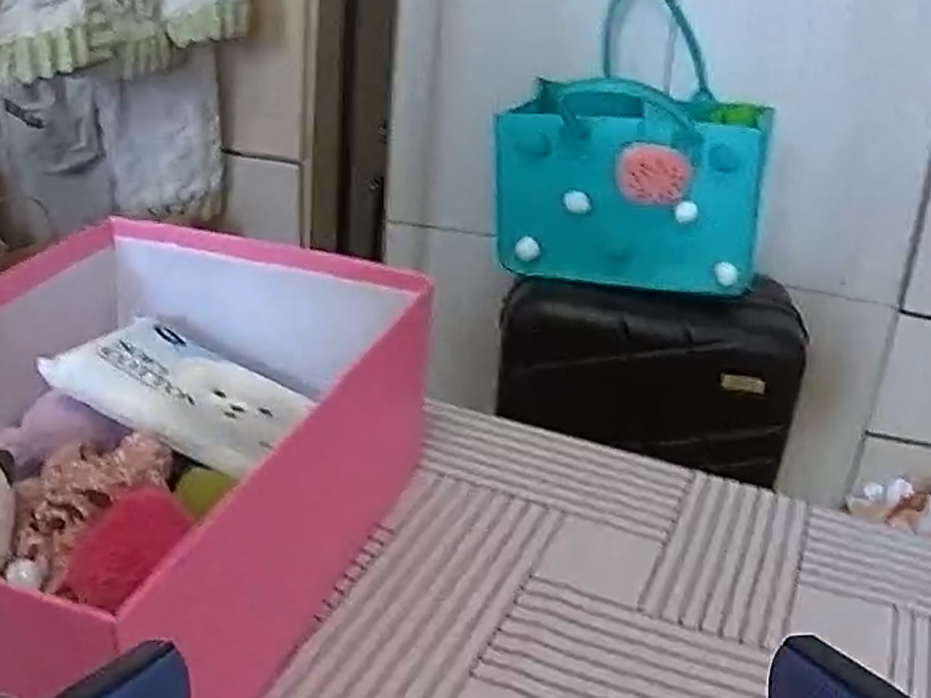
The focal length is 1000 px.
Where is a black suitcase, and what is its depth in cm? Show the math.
Position in the image: (649, 374)
Edge pixels: (502, 317), (798, 391)
Span in the image = sqrt((798 - 502)**2 + (391 - 317)**2) = 305 px
Physical span ~ 33.3 cm
Distance = focal length * physical span / span in the image = 1000 * 33.3 / 305 = 109.2 cm
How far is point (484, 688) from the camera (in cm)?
39.3
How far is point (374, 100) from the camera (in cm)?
144.4
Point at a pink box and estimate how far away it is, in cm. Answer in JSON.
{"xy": [330, 327], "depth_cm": 50.4}
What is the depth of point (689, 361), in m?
1.043
